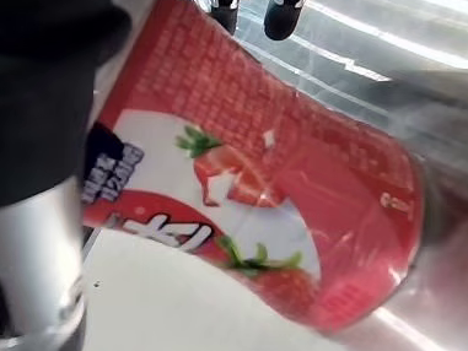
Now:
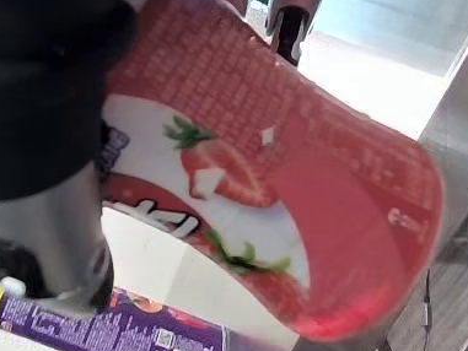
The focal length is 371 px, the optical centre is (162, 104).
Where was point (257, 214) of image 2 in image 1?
moved
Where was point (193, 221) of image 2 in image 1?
moved
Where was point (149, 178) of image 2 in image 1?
moved
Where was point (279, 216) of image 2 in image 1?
moved
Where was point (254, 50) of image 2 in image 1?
moved
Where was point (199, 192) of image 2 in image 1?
moved
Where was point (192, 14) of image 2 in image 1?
moved
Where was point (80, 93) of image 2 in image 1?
on the gripper
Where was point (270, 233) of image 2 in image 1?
moved
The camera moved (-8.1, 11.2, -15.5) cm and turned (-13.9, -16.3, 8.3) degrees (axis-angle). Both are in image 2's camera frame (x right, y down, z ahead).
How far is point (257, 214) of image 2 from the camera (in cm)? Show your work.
In image 1: it moved, so can't triangulate
Depth ≈ 9.1 cm
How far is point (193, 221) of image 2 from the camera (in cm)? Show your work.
In image 1: it moved, so can't triangulate
Depth ≈ 9.3 cm
